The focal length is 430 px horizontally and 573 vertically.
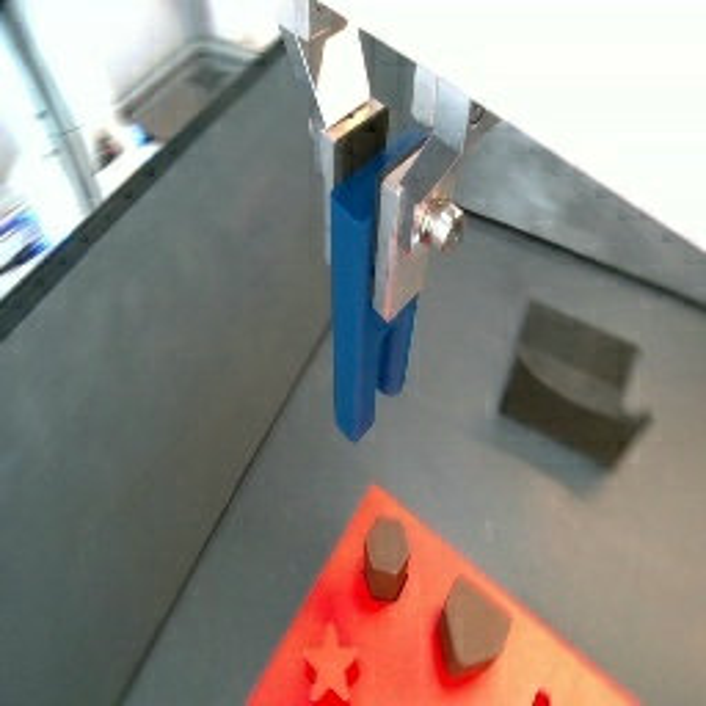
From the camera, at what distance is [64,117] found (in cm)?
45.7

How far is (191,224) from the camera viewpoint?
1.381ft

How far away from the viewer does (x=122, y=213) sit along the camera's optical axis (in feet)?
1.244

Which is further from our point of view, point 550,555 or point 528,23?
point 550,555

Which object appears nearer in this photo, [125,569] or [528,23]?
[528,23]

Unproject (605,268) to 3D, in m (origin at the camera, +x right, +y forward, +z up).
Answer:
(0.345, 0.566, 0.087)

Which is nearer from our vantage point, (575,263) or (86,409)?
(86,409)

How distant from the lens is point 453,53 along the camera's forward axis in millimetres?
76

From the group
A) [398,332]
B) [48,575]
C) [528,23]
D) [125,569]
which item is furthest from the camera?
[125,569]

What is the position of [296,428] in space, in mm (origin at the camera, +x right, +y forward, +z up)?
(-52, 466, -59)

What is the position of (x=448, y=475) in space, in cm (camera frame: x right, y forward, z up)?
(10.4, 43.6, -9.1)

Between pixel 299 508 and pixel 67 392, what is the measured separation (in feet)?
0.703

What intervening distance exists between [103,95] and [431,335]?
1.457ft

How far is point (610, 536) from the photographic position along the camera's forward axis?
40.2 centimetres

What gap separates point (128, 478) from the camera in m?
0.365

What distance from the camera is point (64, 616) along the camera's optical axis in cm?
32.7

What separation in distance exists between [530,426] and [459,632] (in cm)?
23.2

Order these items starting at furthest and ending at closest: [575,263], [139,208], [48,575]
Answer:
[575,263] → [139,208] → [48,575]

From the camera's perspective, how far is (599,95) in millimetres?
64

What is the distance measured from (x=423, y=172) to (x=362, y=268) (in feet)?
0.109

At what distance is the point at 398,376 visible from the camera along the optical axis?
20.1 cm

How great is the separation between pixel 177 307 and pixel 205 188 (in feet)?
0.321

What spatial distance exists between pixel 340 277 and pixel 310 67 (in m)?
0.048
